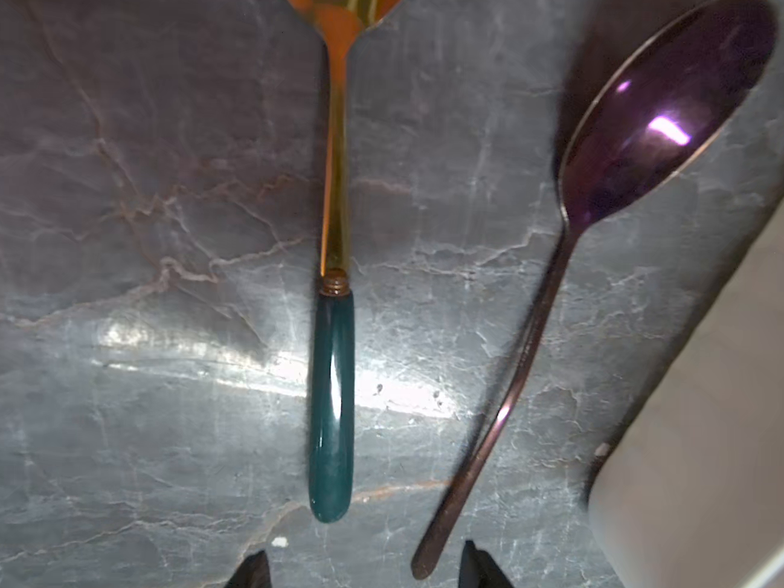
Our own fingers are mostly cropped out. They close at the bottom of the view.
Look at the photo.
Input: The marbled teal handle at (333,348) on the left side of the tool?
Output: Yes
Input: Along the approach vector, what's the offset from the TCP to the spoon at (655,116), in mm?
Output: 52
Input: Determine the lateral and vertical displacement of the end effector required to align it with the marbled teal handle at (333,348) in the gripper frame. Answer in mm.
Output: left 10 / up 32
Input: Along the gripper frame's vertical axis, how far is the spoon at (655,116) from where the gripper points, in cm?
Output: up 8.9
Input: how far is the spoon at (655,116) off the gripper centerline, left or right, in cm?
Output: right 7.2
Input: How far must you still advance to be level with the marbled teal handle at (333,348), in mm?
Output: 44
